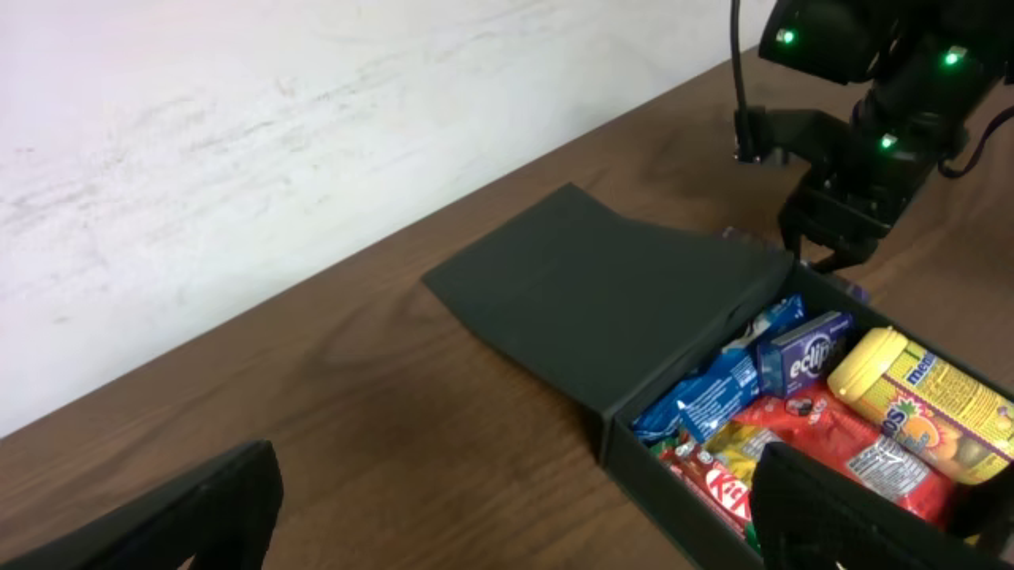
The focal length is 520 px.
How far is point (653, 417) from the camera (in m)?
0.347
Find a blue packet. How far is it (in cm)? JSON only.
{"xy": [713, 395], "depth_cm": 35.5}
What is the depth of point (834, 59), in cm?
30.4
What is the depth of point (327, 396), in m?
0.435
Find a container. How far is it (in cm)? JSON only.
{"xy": [935, 410], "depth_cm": 30.1}
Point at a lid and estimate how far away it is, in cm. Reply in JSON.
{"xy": [878, 349], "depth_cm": 32.6}
